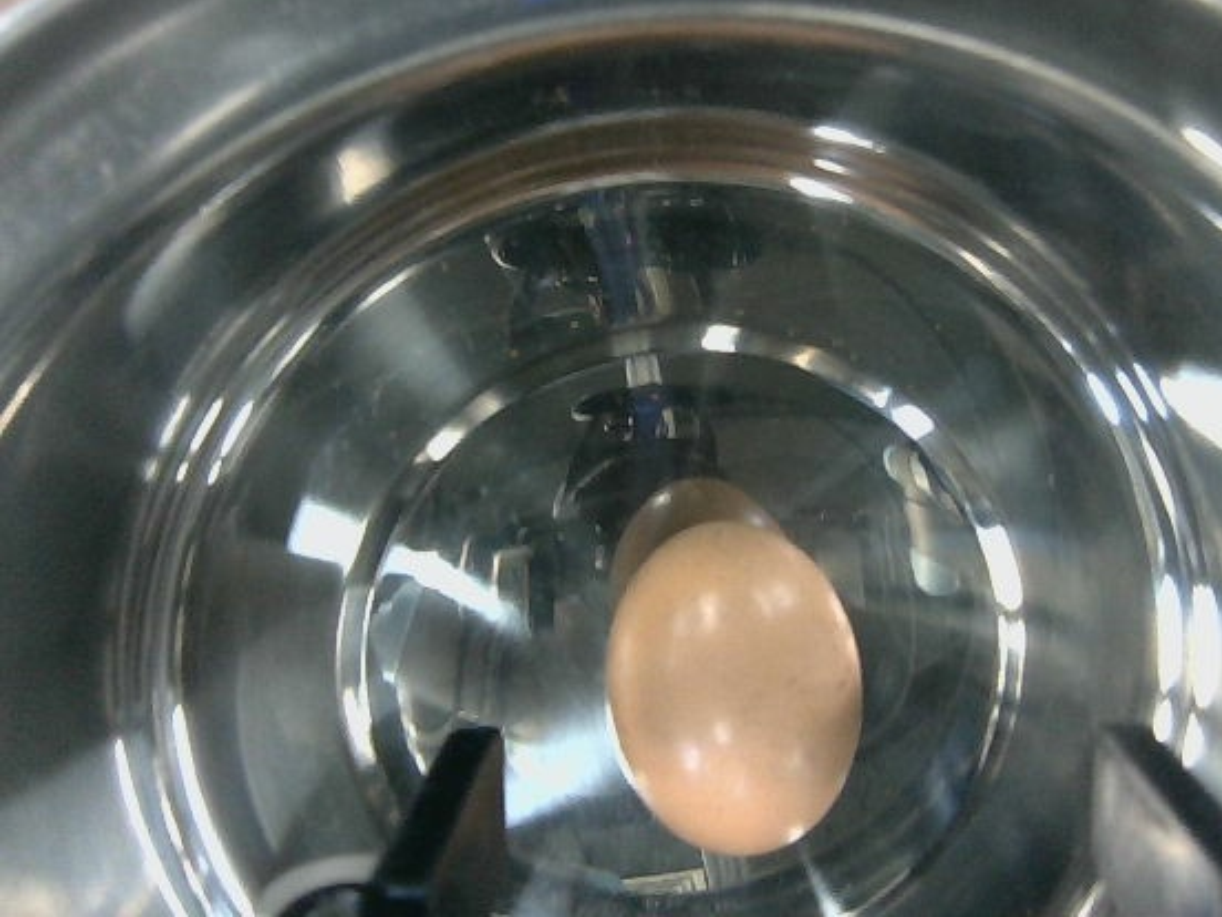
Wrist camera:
### Find the distance between the egg seen at (731, 681) and the camera. [mm] Digits only.
160

### Is the egg seen at (731, 681) small enough across to fit a 30 mm opening? Return a boolean.
False

